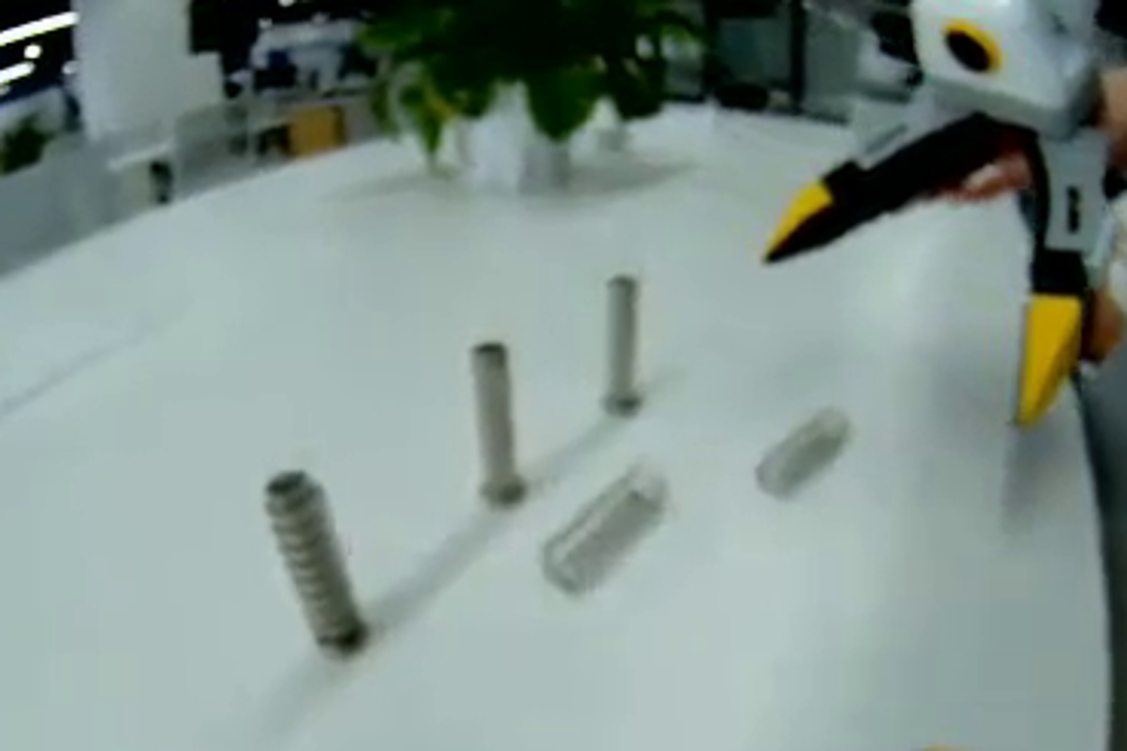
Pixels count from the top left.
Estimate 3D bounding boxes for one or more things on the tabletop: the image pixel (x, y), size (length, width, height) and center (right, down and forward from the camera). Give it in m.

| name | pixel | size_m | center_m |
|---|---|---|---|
| gray metal rod | [306, 541] | [0.015, 0.008, 0.058] | [-0.064, 0.051, 0.156] |

